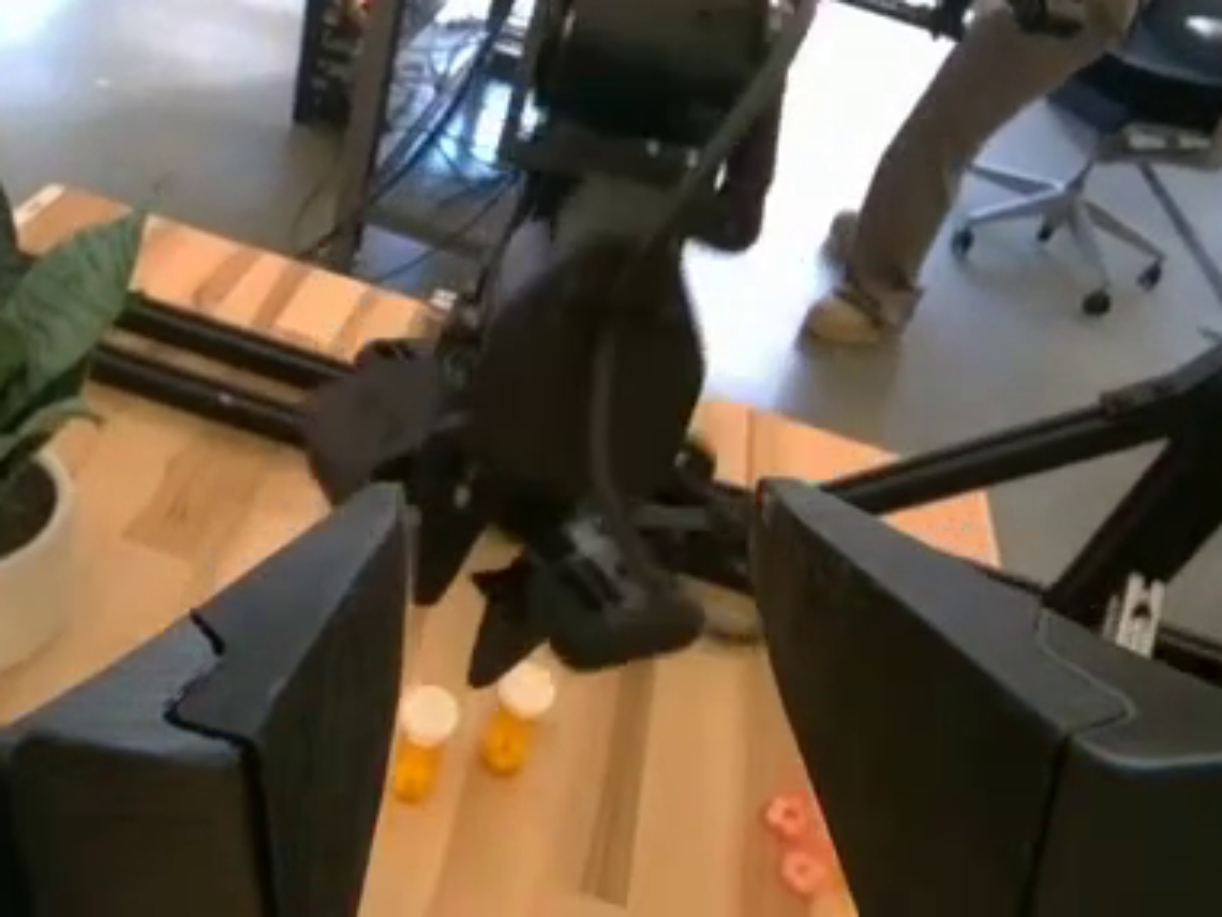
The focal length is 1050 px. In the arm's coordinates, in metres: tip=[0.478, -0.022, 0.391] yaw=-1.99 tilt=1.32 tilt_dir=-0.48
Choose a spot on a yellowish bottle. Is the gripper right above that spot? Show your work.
Yellowish bottle: at (426, 722)
Spot straight below the gripper: below the image
Offset right in the image: about 0.040 m
Offset up in the image: about 0.210 m
Image right, in the arm's axes = (cos(yaw), sin(yaw)) = (cos(-1.99), sin(-1.99)) = (-0.407, -0.913)
Image up, in the arm's axes = (-sin(yaw), cos(yaw)) = (0.913, -0.407)
Move = offset right * image right + offset up * image up = 0.040 * (-0.407, -0.913) + 0.210 * (0.913, -0.407) = (0.175, -0.122) m
Goal = tip + move = (0.478, -0.022) + (0.175, -0.122) = (0.653, -0.144) m
Length of the move = sqrt(0.175^2 + (-0.122)^2) = 0.213 m
Lined up (within 0.02 m)? 0.213 >= 0.02, so no
